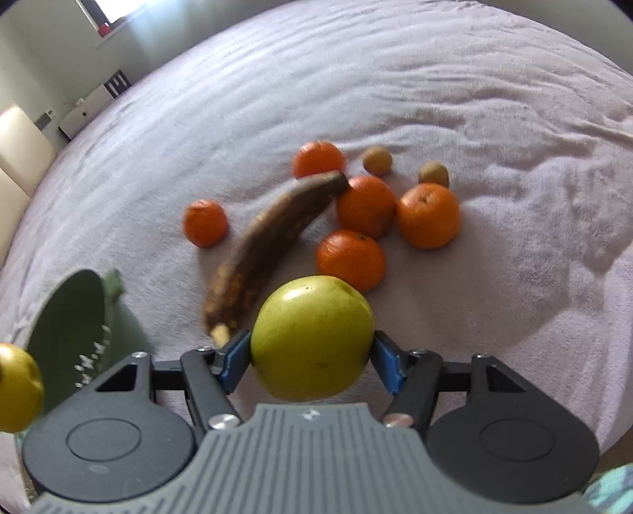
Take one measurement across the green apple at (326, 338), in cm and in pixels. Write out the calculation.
Actual size ≈ 5.1 cm
Edge pixels: (251, 338), (373, 338)
Size in the image = 373 − 251 = 122 px
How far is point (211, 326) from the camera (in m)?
0.203
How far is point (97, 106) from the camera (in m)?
1.336
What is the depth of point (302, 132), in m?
0.321
